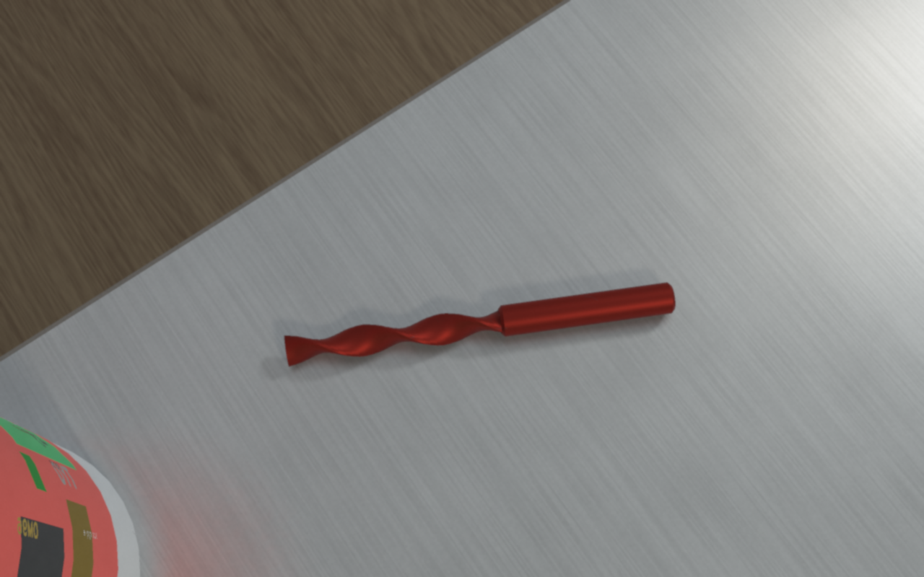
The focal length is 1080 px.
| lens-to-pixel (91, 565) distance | 19.9 cm |
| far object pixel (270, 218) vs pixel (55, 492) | Pixel (270, 218) |
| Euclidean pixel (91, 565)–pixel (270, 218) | 9.0 cm |
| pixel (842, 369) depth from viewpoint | 24.1 cm |
